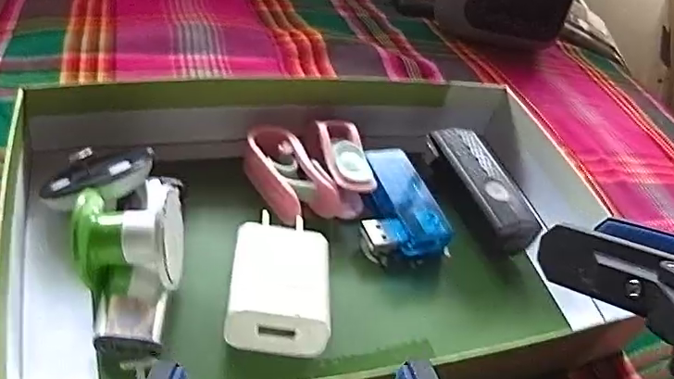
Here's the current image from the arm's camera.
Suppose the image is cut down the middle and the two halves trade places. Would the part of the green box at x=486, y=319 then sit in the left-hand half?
yes
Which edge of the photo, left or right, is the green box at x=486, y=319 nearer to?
right
